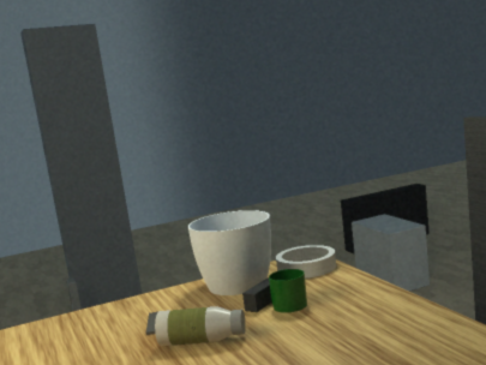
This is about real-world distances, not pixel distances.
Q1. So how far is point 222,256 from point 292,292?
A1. 129 millimeters

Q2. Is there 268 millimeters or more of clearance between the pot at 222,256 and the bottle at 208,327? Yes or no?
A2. No

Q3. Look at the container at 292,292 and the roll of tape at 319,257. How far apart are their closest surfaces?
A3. 88 millimeters

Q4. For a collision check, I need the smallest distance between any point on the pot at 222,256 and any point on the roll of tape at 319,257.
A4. 16 millimeters

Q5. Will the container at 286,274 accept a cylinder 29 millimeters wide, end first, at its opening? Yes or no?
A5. Yes

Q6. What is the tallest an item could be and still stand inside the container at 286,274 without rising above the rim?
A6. 37 millimeters

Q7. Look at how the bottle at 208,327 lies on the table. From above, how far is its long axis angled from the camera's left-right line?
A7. 9 deg

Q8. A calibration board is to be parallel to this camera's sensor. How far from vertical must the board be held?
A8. 10 deg

